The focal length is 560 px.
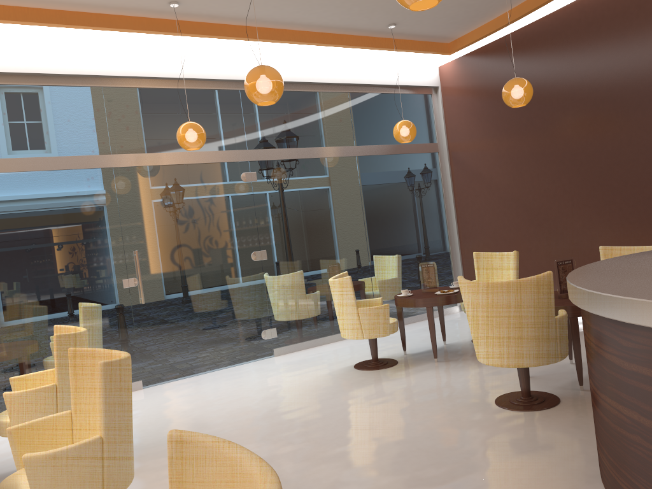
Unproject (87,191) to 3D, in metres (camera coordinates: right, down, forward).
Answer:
(-2.59, -0.58, 6.13)

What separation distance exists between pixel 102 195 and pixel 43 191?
1.92 ft

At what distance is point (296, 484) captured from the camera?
3398mm

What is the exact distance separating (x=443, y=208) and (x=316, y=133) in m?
2.43

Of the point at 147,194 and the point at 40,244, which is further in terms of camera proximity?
the point at 147,194

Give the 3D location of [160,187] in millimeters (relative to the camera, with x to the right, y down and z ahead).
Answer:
(-1913, -660, 6538)

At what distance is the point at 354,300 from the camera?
5.75 meters

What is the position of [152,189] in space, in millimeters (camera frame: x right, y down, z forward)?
(-1995, -633, 6491)

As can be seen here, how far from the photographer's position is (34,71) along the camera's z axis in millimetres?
5842

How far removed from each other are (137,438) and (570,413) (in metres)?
3.36

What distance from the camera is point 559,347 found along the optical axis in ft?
13.3

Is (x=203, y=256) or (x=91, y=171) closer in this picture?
(x=91, y=171)

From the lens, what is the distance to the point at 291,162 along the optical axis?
7428 mm

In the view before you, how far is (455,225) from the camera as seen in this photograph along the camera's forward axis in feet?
28.7

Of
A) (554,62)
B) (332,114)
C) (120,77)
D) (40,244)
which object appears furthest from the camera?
(332,114)

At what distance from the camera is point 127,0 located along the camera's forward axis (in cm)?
557

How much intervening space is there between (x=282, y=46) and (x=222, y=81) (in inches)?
34.9

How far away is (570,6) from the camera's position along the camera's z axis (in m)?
6.63

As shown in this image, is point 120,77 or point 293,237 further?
point 293,237

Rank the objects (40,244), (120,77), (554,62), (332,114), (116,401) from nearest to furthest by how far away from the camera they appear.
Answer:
(116,401) < (40,244) < (120,77) < (554,62) < (332,114)

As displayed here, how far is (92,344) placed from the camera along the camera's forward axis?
6089 millimetres

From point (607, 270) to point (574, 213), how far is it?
4320 mm

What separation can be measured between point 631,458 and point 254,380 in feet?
14.2
